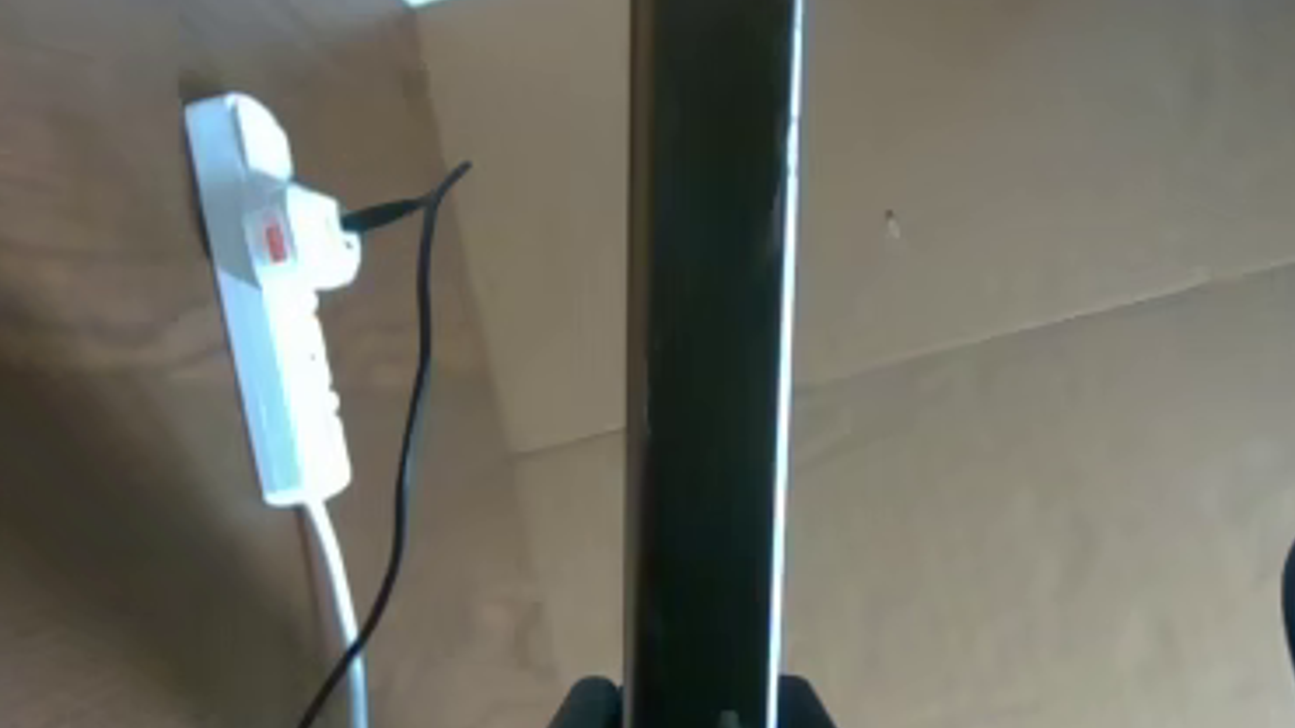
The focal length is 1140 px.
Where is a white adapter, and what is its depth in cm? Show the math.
Location: (281, 250)
Edges: (252, 99), (337, 493)
Size in the image = √((337 − 252)² + (493 − 99)²) = 403 px
Actual size ≈ 20.4 cm
Depth = focal length × actual size ÷ size in the image = 1140 × 20.4 ÷ 403 = 57.7 cm
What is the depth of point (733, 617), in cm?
7.3
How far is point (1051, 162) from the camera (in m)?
0.913
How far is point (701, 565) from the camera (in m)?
0.072
